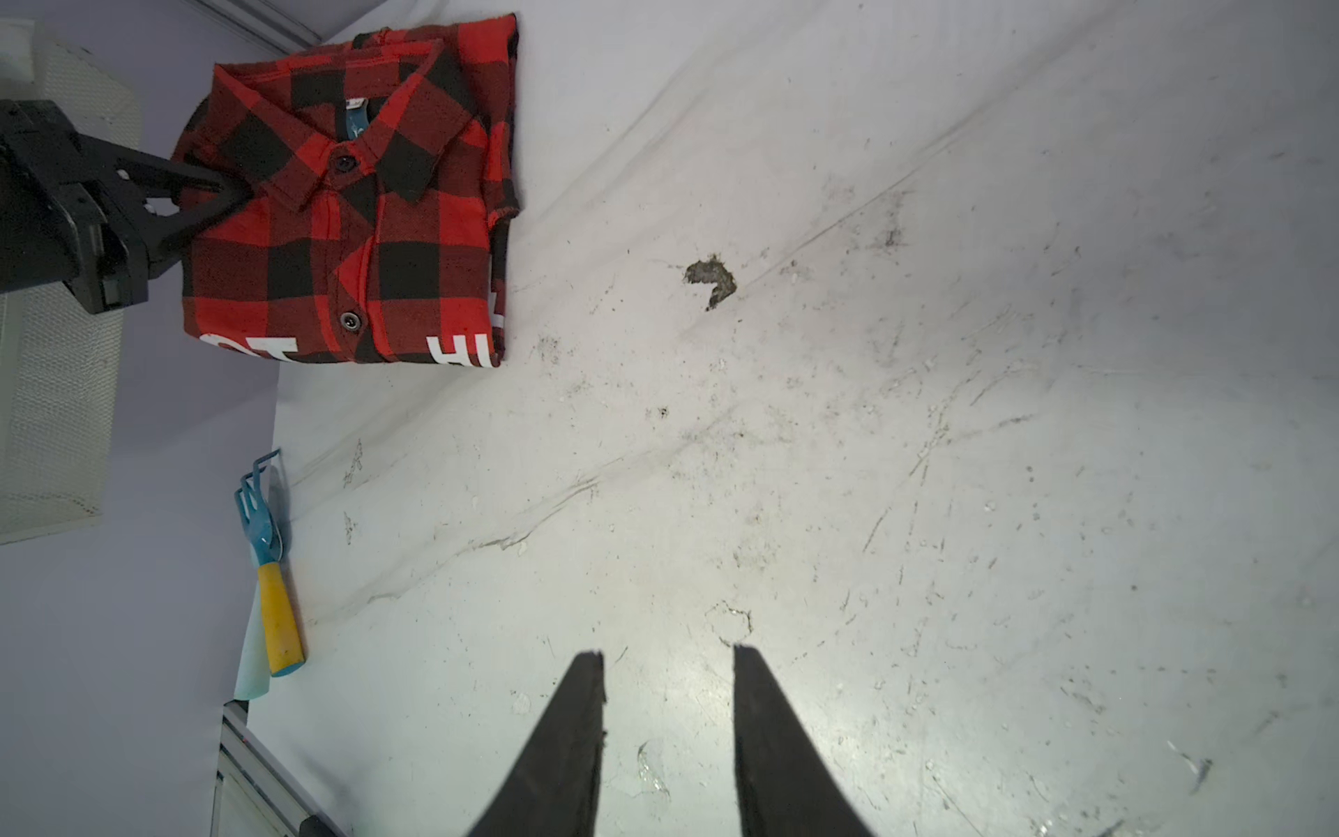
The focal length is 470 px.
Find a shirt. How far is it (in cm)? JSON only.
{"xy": [356, 266], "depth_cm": 33.0}
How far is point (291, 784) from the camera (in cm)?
45.7
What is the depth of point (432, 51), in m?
0.321
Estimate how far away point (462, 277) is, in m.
0.319
